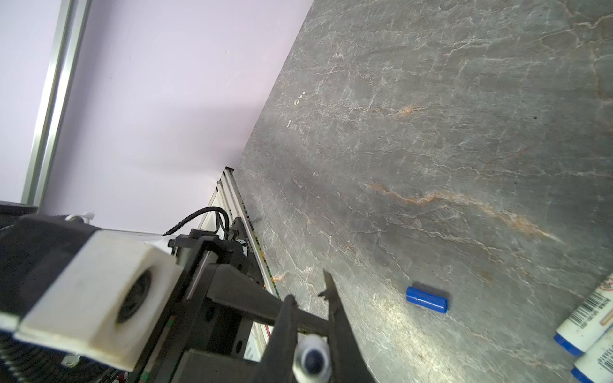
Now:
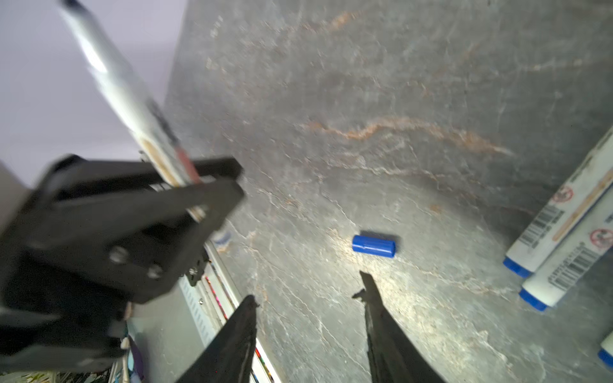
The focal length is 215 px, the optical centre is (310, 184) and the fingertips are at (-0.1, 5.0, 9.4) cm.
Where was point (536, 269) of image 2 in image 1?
[587, 350]
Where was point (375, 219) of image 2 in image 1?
[429, 276]
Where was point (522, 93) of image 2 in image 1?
[567, 192]
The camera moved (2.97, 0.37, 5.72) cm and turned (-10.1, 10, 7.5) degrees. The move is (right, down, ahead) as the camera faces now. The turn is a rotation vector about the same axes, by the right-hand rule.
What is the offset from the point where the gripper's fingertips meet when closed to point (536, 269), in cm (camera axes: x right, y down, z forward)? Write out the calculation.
Match in image 1: (587, 350)
Lens distortion: small
With the camera's turn undone = (587, 350) rotated by (10.1, -10, -7.5) degrees = (499, 250)
Shift in x = 499 - 536 = -37 px
Pixels from centre = 499 - 310 = 189 px
Depth = (focal length · move right - pixels from centre · move ahead) / shift = (215 · 2.97 - 189 · 5.72) / (-37) = (638.55 - 1081.08) / (-37) = -442.53 / (-37) = 12.0 cm
Right of the camera ≈ 12.6 cm
Down from the camera ≈ 4.5 cm
From the fingertips = (right, down, depth) - fingertips = (12.6, 4.5, 12.0) - (-0.1, 5.0, 9.4) = (12.7, -0.5, 2.6) cm
If I closed now, would that point be between the fingertips? no
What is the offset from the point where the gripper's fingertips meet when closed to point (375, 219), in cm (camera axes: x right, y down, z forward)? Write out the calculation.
Match in image 1: (429, 276)
Lens distortion: small, but non-square pixels can throw off triangulation
Depth by eye ≈ 18.9 cm
Right of the camera ≈ 5.7 cm
Down from the camera ≈ 2.9 cm
From the fingertips = (right, down, depth) - fingertips = (5.7, 2.9, 18.9) - (-0.1, 5.0, 9.4) = (5.8, -2.1, 9.5) cm
If I closed now, would that point be between the fingertips? no
